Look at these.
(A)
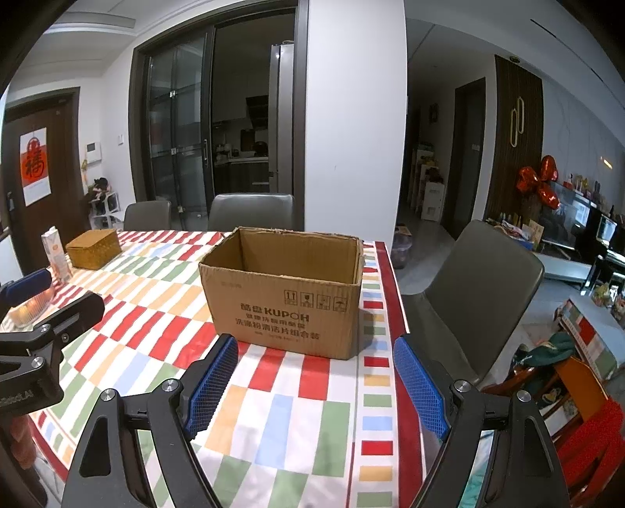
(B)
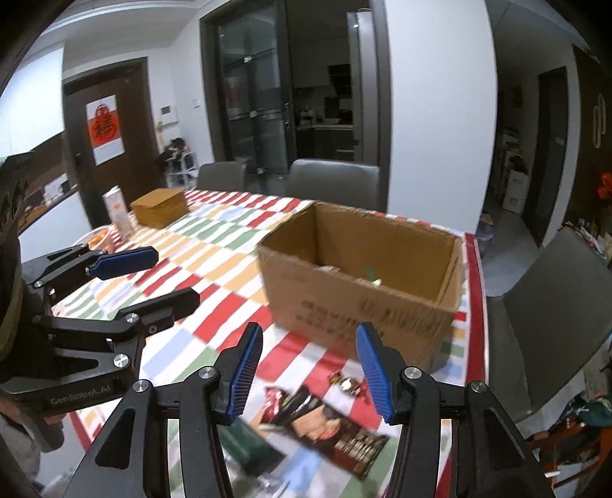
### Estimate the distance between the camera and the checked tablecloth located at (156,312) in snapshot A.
Around 43.6cm.

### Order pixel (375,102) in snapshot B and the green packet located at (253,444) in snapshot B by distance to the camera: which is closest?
The green packet located at (253,444) in snapshot B is nearer.

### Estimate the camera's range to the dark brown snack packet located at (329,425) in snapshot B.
Approximately 21.3cm.

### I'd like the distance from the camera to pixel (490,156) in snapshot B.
90.0cm, roughly.

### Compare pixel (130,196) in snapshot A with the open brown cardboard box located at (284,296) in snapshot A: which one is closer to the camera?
It's the open brown cardboard box located at (284,296) in snapshot A.

